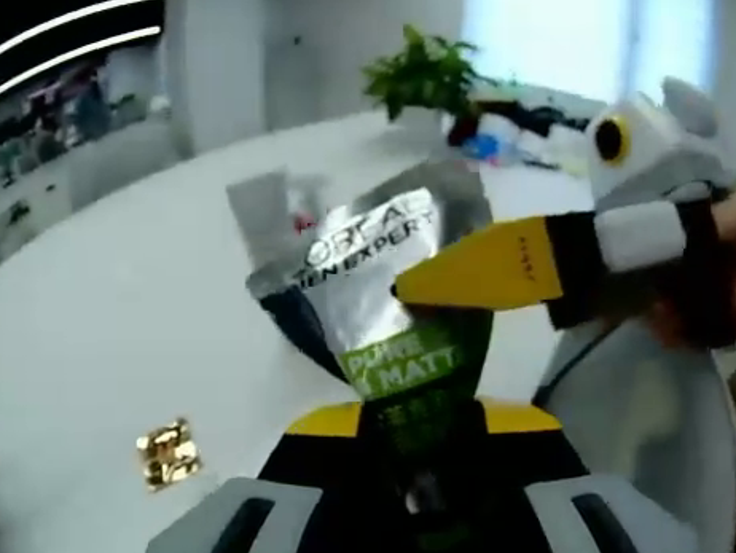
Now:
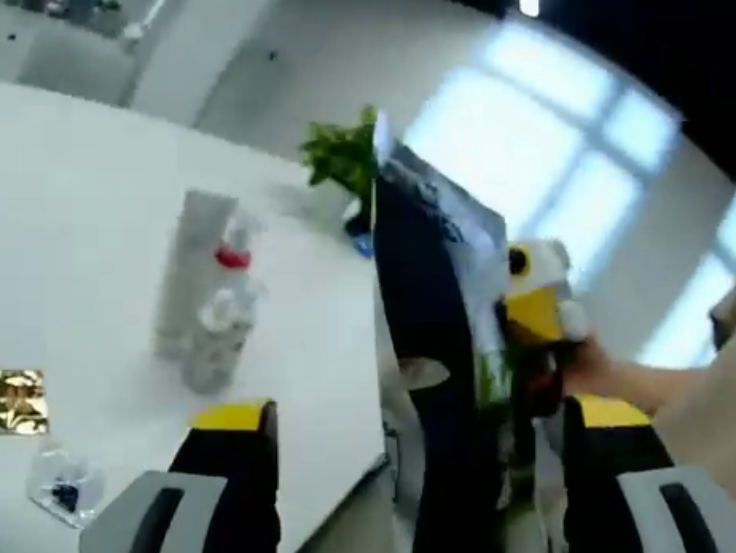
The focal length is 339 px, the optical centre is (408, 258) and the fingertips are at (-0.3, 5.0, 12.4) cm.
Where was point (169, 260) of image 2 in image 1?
[249, 260]
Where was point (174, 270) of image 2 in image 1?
[254, 267]
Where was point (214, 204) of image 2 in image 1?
[261, 187]
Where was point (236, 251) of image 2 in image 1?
[313, 214]
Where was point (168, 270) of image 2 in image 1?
[253, 269]
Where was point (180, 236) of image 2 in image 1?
[245, 233]
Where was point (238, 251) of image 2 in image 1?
[315, 213]
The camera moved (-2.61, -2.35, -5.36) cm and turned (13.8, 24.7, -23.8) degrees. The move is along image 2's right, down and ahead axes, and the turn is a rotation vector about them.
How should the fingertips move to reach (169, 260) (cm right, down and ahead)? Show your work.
Same point in image 1: (249, 260)
Lens distortion: too large to triangulate
Depth ≈ 24.2 cm
Right of the camera ≈ -20.9 cm
Down from the camera ≈ 0.2 cm
From the fingertips = (right, down, depth) - fingertips = (-20.9, 0.2, 24.2) - (-0.3, 5.0, 12.4) = (-20.6, -4.8, 11.8) cm
Between the fingers? no
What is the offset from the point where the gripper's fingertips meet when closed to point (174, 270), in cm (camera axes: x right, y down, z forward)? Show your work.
Same point in image 1: (254, 267)
Lens distortion: too large to triangulate
Depth ≈ 24.5 cm
Right of the camera ≈ -20.6 cm
Down from the camera ≈ 1.1 cm
From the fingertips = (right, down, depth) - fingertips = (-20.6, 1.1, 24.5) - (-0.3, 5.0, 12.4) = (-20.3, -3.9, 12.1) cm
Between the fingers? no
